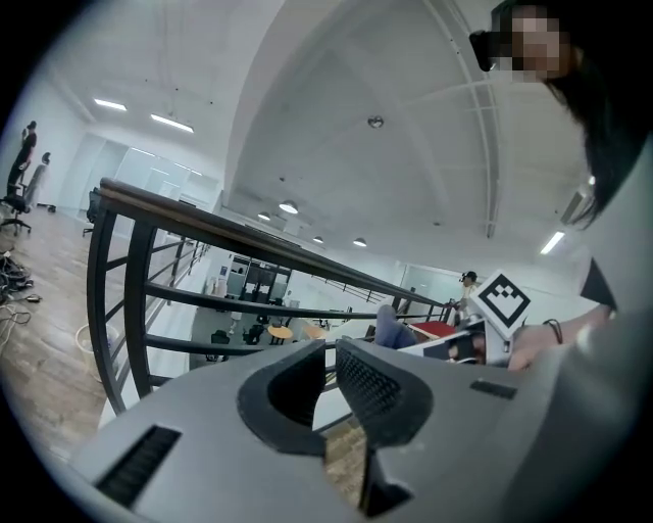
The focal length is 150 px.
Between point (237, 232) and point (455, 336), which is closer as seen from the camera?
point (455, 336)

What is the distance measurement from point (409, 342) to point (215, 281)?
28.853ft

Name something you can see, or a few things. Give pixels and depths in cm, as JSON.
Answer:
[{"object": "handrail", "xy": [204, 221], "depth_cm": 35.7}]

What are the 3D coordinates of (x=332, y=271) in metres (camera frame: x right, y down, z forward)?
(0.013, 0.037, 0.694)

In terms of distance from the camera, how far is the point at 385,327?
17.8 centimetres

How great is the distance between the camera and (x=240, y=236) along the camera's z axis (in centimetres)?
43.2

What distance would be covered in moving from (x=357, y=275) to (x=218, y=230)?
645mm

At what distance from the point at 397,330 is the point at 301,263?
470 mm

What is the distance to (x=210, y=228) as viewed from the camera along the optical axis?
1.223 ft

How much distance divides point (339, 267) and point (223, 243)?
1.565 ft

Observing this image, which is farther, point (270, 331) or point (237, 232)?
point (270, 331)

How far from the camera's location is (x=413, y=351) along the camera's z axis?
157 millimetres

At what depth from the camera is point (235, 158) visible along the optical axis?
6.915 ft

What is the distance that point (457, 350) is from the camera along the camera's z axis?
13.4cm

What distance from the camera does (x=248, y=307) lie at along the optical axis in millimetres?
498

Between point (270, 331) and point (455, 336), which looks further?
point (270, 331)

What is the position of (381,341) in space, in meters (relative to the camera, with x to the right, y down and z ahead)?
(0.062, 0.094, 0.167)

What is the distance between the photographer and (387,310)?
0.200m
